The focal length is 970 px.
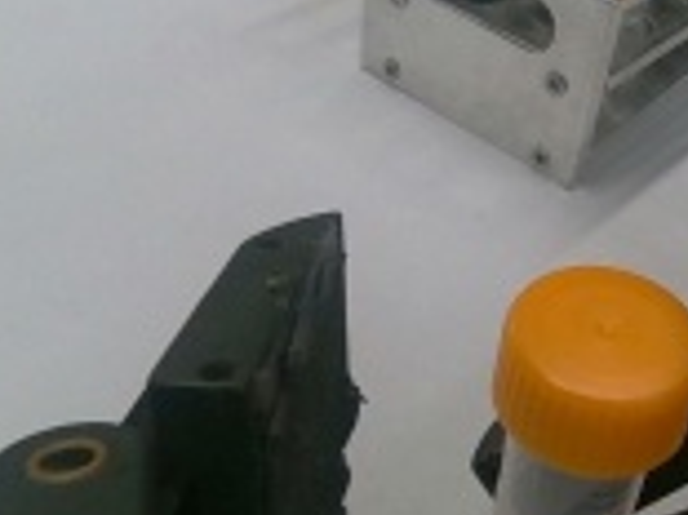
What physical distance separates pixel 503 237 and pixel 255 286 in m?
0.227

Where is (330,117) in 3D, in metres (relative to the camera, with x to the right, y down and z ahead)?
(-0.004, -0.051, 0.355)

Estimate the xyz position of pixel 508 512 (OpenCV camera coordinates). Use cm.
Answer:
(2.0, 3.1, 11.4)

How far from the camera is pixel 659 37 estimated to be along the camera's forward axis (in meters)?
0.313

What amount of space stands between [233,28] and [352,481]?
21.8cm

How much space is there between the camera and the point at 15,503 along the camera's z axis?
68 mm

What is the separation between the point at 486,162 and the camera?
1.110 ft

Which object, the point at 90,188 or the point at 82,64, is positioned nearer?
the point at 90,188

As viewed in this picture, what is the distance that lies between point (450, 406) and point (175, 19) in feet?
0.707

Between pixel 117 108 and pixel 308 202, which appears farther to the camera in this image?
pixel 117 108

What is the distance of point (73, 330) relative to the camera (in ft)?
0.915

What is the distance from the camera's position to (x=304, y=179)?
0.329 meters

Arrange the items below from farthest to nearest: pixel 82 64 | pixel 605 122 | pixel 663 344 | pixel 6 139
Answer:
pixel 82 64, pixel 6 139, pixel 605 122, pixel 663 344

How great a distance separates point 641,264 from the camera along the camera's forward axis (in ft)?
0.991

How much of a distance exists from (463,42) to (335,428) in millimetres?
254

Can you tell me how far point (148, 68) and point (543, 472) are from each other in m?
0.300

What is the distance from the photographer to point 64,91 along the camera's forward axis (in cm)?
36.1

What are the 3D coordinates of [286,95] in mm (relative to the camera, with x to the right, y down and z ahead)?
(-20, -60, 364)

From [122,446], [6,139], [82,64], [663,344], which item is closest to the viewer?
[122,446]

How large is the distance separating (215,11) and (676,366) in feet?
1.110

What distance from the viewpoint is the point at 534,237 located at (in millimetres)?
311

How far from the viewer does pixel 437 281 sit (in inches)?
11.63

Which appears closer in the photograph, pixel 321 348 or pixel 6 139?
pixel 321 348
